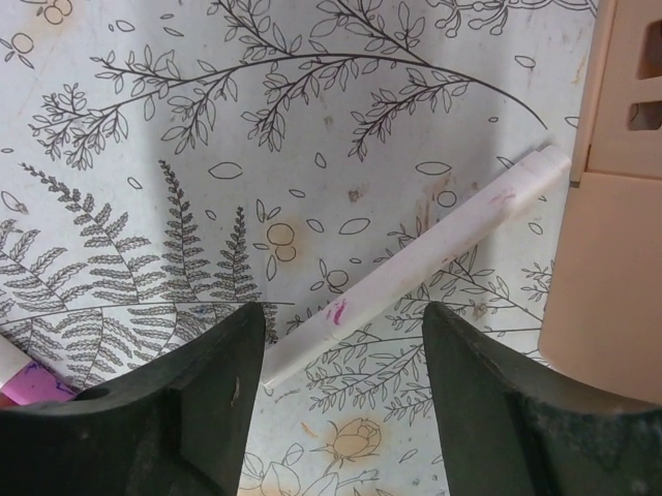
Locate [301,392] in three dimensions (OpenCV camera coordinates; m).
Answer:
(-0.011, 0.053, 0.164)

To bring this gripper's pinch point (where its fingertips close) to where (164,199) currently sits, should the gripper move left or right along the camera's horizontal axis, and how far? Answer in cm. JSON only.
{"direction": "left", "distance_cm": 5.8}

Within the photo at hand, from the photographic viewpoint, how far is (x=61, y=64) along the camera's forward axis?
137mm

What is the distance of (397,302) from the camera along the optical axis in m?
0.16

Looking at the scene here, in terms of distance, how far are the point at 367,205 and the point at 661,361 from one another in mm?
90

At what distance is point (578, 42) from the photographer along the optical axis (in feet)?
0.45

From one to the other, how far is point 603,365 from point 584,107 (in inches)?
3.13

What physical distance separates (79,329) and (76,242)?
31 mm

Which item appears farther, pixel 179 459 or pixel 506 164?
pixel 506 164

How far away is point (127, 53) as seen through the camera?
0.446 feet

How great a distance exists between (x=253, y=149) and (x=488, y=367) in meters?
0.10

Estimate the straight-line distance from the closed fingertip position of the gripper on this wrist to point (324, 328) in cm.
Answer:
0.9

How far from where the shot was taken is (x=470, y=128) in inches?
5.60

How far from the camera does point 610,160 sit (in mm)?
127

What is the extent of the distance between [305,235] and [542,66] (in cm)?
9.2

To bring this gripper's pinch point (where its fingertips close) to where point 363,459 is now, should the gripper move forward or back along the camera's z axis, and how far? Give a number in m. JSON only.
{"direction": "forward", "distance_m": 0.022}

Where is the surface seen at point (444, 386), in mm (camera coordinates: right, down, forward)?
(29, 36, 114)

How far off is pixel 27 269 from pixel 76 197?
3.1cm

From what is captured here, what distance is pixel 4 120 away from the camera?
5.51 inches

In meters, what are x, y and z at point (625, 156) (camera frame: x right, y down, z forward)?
(0.082, -0.026, 0.121)

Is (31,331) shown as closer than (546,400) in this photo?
No

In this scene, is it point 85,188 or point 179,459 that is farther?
point 85,188

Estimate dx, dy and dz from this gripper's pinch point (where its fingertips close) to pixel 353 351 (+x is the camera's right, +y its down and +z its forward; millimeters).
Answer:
(4, 17, 11)

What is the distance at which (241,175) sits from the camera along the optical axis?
14.5 centimetres

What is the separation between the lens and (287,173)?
0.14 m

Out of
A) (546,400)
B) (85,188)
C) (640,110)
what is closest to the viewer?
(546,400)

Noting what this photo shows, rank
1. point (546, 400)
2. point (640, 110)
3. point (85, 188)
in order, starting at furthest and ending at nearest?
1. point (85, 188)
2. point (640, 110)
3. point (546, 400)
